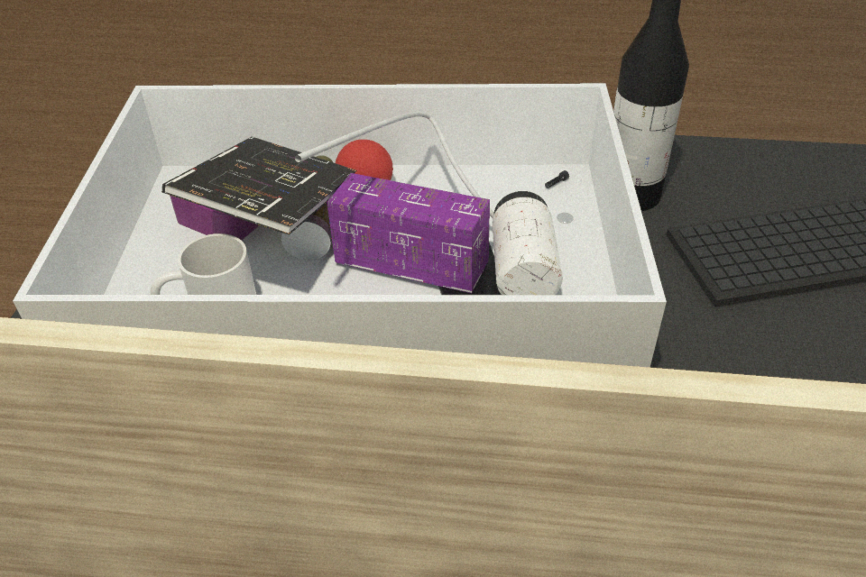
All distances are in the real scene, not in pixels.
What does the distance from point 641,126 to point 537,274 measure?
0.809 ft

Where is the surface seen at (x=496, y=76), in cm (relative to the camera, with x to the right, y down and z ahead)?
(22.7, -75.7, 290.8)

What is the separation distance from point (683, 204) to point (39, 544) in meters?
0.81

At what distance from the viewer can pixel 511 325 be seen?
76.5 centimetres

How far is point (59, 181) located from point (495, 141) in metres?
1.84

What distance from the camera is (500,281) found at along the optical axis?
2.796 feet

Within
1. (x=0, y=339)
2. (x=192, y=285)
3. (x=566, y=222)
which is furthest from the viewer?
(x=566, y=222)

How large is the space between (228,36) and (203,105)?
90.39 inches

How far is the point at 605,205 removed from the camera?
0.98 metres

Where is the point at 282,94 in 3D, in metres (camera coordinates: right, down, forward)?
(-0.192, -0.248, 1.042)

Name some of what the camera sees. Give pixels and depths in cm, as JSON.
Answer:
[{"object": "book", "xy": [261, 184], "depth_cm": 87.5}]

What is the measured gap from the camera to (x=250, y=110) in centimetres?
105.9

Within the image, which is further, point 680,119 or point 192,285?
point 680,119

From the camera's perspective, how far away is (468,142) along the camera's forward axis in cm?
108.7

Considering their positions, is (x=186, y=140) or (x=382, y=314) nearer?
(x=382, y=314)

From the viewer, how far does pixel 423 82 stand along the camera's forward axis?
2882 mm

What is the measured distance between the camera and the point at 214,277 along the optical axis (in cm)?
81.5

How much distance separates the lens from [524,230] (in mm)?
866
